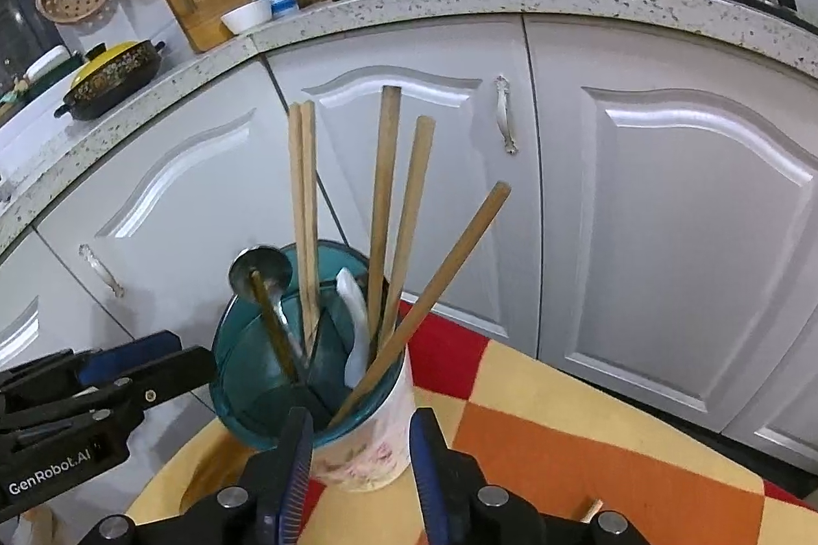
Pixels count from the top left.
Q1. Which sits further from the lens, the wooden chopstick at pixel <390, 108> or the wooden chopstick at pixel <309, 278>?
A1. The wooden chopstick at pixel <309, 278>.

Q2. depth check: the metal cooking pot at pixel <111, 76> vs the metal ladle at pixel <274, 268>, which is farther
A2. The metal cooking pot.

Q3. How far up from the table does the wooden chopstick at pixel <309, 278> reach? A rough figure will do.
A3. About 22 cm.

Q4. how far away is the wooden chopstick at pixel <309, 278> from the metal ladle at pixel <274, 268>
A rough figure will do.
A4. About 2 cm.

